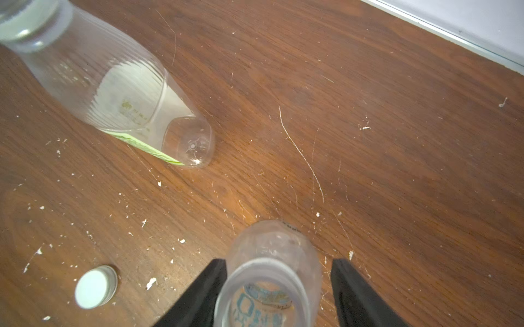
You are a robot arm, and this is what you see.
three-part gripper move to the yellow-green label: left 5in / up 2in / forward 3in
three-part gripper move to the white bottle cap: left 8in / down 5in / forward 3in
